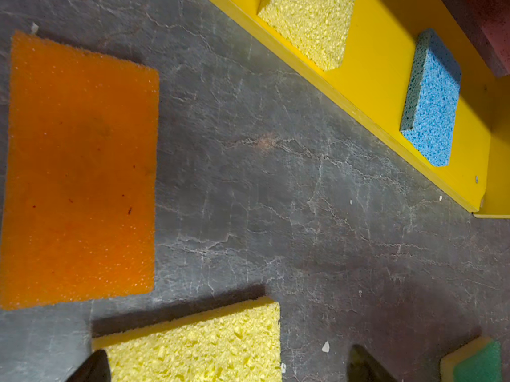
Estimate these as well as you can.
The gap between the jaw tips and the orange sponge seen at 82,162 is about 108 millimetres.
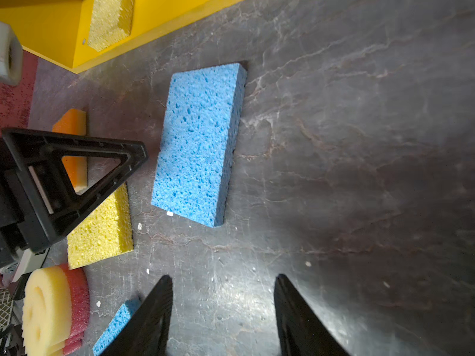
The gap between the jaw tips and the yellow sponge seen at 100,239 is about 192 millimetres.
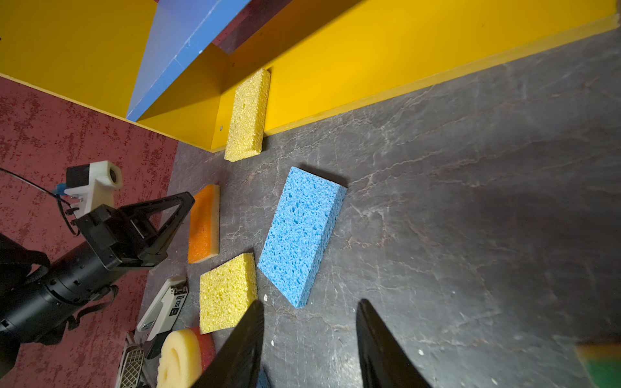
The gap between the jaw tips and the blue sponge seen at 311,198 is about 138 millimetres.
